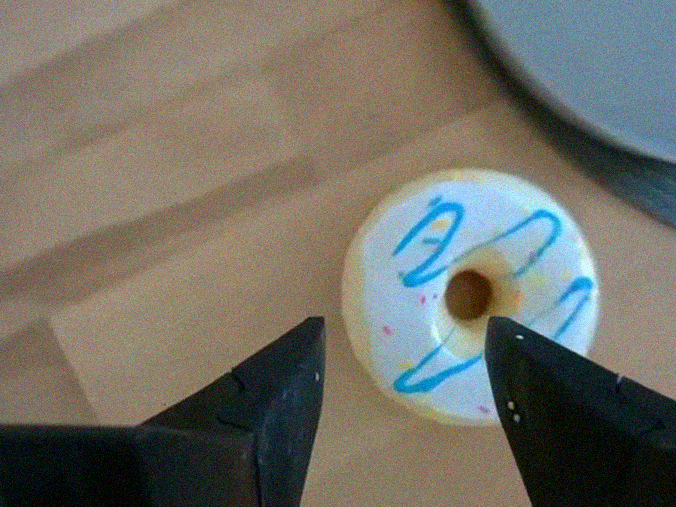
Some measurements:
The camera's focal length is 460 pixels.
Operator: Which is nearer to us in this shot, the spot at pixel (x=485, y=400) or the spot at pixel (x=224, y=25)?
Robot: The spot at pixel (x=485, y=400).
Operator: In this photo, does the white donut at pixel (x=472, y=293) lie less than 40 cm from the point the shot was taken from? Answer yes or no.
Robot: yes
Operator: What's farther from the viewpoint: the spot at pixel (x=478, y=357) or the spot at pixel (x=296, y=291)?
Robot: The spot at pixel (x=296, y=291) sits farther back.
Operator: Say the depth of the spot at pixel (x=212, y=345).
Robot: About 16.4 cm from the camera.
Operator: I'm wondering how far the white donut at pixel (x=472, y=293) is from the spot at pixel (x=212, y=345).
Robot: approx 9.4 cm
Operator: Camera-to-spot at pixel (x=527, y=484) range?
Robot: The spot at pixel (x=527, y=484) sits about 8.5 cm away.
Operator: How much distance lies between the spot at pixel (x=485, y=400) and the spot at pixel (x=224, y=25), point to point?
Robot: Looks like 15.3 cm.
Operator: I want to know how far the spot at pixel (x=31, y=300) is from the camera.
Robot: Close to 16.0 cm.
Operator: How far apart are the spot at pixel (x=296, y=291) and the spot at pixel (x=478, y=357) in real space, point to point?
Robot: Around 6.6 cm.
